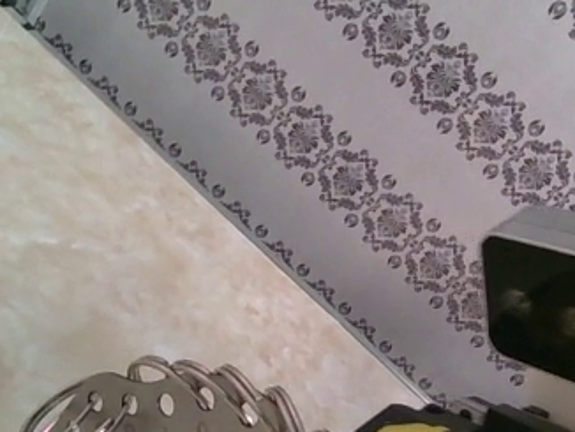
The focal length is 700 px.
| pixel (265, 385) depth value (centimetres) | 51 |
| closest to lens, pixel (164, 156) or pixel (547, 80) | pixel (547, 80) |
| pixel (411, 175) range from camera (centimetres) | 66 |
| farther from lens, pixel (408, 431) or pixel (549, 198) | pixel (549, 198) |
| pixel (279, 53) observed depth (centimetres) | 67 |
